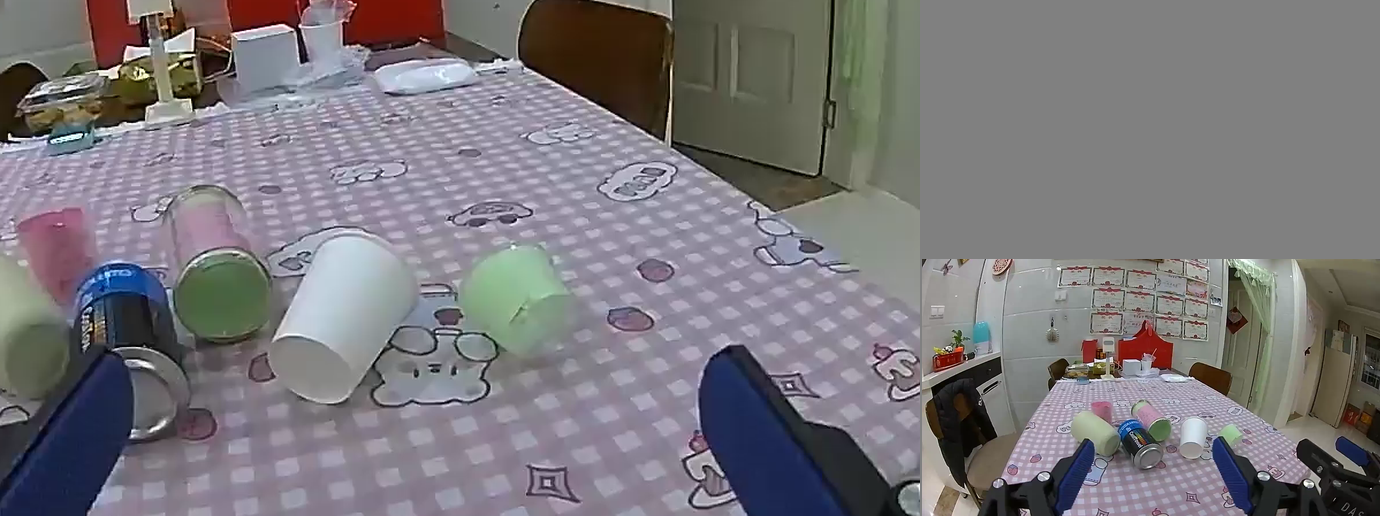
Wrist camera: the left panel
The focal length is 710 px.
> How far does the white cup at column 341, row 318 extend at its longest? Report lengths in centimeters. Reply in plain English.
Measured end to end, the white cup at column 341, row 318 is approximately 10.5 cm.
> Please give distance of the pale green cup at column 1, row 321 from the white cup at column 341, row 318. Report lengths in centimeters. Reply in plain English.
distance from the pale green cup at column 1, row 321 to the white cup at column 341, row 318 is roughly 21.0 cm
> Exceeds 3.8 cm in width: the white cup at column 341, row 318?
Yes
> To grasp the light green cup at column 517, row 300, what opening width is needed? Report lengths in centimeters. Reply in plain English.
The width across the light green cup at column 517, row 300 works out to 6.0 cm.
